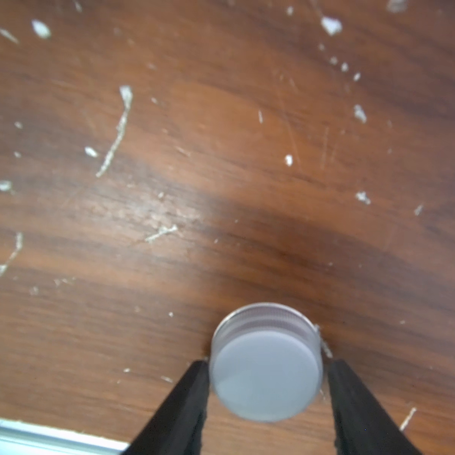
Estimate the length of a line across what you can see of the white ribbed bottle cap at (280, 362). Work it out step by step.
True size ≈ 3.8 cm
Edge pixels: (210, 362), (322, 362)
Apparent size = 322 − 210 = 112 px
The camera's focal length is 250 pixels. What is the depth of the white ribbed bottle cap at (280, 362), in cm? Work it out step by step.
Depth = focal length × true size ÷ apparent size = 250 × 3.8 ÷ 112 = 8.5 cm
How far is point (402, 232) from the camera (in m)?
0.09
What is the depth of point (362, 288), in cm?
9.3
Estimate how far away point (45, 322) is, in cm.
9.6
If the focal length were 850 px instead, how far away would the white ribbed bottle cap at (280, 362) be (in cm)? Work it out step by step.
Depth = focal length × true size ÷ apparent size = 850 × 3.8 ÷ 112 = 28.8 cm
